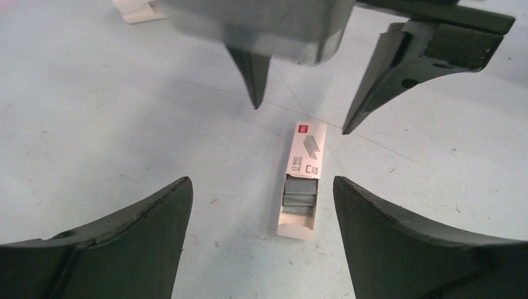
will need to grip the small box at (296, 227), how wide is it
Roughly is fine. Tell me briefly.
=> Width-wise, the small box at (296, 227) comes in at 3 cm.
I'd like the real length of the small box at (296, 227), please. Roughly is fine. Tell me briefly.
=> In real life, the small box at (296, 227) is about 10 cm long.
